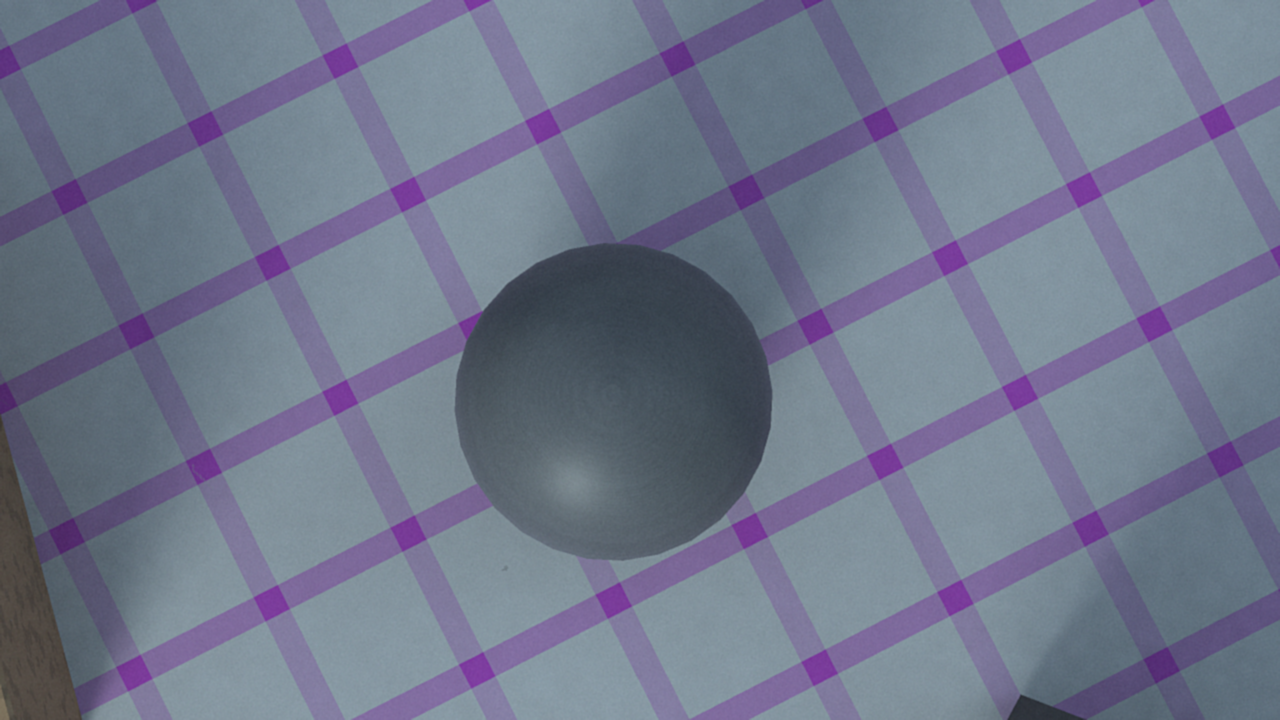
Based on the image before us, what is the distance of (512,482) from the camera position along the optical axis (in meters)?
0.446

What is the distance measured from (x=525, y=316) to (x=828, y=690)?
99mm

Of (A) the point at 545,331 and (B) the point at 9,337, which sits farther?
(B) the point at 9,337

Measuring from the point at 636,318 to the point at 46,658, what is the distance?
12.8 centimetres

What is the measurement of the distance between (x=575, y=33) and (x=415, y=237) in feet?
0.163

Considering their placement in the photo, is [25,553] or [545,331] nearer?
[545,331]

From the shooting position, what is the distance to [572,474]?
17.30 inches

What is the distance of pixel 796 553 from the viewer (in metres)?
0.491

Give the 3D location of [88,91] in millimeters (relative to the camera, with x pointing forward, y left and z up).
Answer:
(496, 105, 51)

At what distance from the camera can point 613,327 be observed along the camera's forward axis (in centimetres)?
43.9

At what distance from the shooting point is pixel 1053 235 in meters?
0.495

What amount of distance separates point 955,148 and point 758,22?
45 mm

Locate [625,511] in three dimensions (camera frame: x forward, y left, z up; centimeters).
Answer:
(44.3, 0.2, -2.6)

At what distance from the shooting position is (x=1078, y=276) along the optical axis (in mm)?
495

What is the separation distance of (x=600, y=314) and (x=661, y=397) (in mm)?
18

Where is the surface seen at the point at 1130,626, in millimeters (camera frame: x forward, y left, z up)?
(490, -93, -50)

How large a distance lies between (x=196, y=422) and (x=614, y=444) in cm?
9.7

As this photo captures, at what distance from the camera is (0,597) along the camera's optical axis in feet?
1.481

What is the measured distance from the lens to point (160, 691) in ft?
1.603

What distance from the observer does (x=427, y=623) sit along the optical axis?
490 mm
